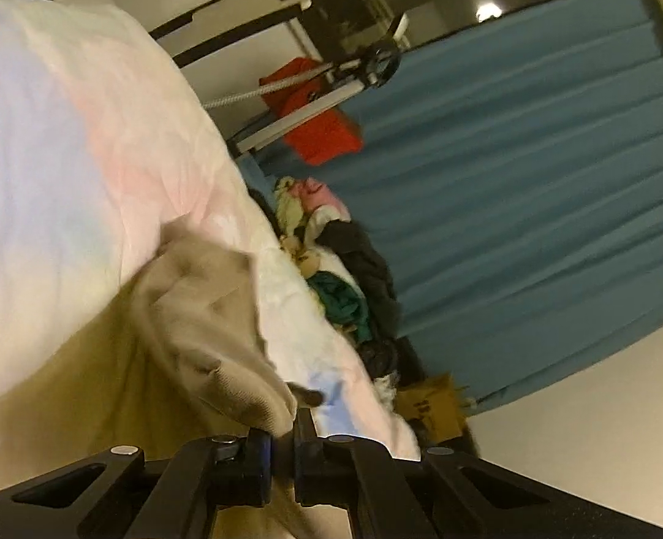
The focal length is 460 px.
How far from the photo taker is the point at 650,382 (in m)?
1.74

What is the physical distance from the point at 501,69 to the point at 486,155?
355 mm

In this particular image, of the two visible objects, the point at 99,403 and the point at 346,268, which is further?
the point at 346,268

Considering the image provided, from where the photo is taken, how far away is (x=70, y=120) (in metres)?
0.33

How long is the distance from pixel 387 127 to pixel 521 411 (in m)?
1.49

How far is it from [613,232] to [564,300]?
40.0 centimetres

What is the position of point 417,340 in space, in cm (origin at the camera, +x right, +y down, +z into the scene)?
(39.4, 31.7, 202.8)

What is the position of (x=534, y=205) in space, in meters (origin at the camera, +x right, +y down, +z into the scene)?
(0.860, -0.281, 1.776)

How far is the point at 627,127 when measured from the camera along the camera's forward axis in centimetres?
162.2

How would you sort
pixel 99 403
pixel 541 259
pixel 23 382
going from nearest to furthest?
1. pixel 23 382
2. pixel 99 403
3. pixel 541 259

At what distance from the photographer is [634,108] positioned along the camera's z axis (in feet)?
5.21

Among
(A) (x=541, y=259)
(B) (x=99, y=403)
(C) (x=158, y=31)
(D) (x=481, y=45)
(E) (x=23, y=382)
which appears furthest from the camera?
(A) (x=541, y=259)

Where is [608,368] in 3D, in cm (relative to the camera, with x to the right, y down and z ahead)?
(142.4, 46.3, 196.6)

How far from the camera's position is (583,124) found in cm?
163.6

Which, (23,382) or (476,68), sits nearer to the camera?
(23,382)

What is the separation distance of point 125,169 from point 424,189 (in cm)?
149.8

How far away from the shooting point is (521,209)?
1786 mm

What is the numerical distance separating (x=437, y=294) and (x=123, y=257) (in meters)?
1.72

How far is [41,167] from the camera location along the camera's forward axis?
27.9 cm

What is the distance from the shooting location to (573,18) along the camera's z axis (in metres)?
1.45

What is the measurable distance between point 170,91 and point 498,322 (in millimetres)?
1808

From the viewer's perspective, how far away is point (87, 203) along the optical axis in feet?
1.05

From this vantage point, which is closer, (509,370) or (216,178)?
(216,178)
